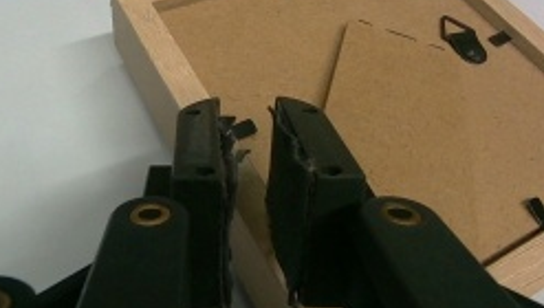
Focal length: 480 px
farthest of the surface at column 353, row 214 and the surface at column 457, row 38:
The surface at column 457, row 38.
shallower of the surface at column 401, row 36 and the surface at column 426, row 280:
The surface at column 426, row 280.
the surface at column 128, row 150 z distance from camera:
14 cm.
